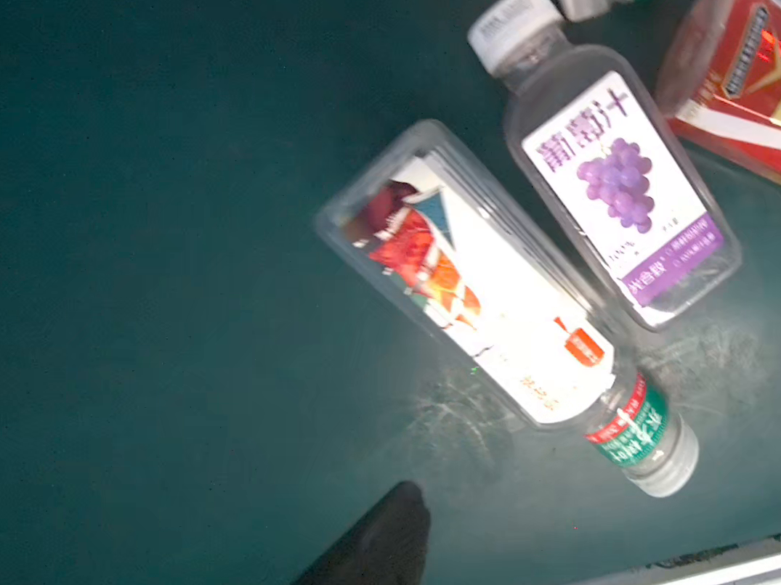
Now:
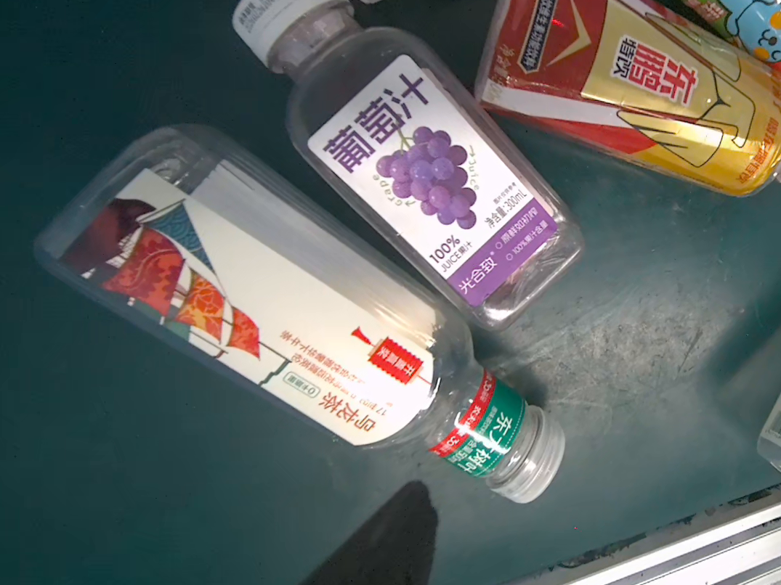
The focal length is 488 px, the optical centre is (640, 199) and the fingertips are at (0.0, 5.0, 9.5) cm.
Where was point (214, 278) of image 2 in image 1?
[454, 258]
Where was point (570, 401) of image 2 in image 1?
[692, 405]
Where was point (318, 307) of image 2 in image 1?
[531, 293]
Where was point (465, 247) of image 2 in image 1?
[639, 251]
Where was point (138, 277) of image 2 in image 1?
[397, 251]
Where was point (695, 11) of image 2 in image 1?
out of view
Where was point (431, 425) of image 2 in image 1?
[598, 412]
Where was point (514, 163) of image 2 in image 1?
[691, 178]
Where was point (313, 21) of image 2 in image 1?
[538, 35]
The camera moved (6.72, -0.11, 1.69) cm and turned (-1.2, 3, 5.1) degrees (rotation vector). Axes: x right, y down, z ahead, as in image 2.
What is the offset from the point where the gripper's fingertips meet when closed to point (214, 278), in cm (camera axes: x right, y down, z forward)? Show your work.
Match in image 1: (454, 258)
Lens distortion: small
Corrected for the turn = (454, 258) rotated by (1.2, -3, -5.1) degrees = (430, 267)
Parallax in x = 430 - 214 = 216 px
Pixels from centre = 430 - 640 = -210 px
Depth = (focal length * move right - pixels from centre * move ahead) / parallax = (488 * 6.72 - (-210) * 1.69) / 216 = (3279.36 - (-354.9)) / 216 = 3634.26 / 216 = 16.8 cm
Right of the camera ~ -14.7 cm
Down from the camera ~ 2.5 cm
From the fingertips = (right, down, depth) - fingertips = (-14.7, 2.5, 16.8) - (0.0, 5.0, 9.5) = (-14.7, -2.5, 7.3) cm
Is that point where the fingertips would close? no
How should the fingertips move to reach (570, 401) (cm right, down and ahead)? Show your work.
Match in image 1: (692, 405)
Lens distortion: small
Corrected for the turn = (692, 405) rotated by (1.2, -3, -5.1) degrees = (683, 388)
Parallax in x = 683 - 570 = 113 px
Pixels from centre = 683 - 640 = 43 px
Depth = (focal length * move right - pixels from centre * move ahead) / parallax = (488 * 6.72 - 43 * 1.69) / 113 = (3279.36 - 72.67) / 113 = 3206.69 / 113 = 28.4 cm
Right of the camera ~ -4.0 cm
Down from the camera ~ 10.9 cm
From the fingertips = (right, down, depth) - fingertips = (-4.0, 10.9, 28.4) - (0.0, 5.0, 9.5) = (-4.0, 5.9, 18.9) cm
Is that point where the fingertips would close? no
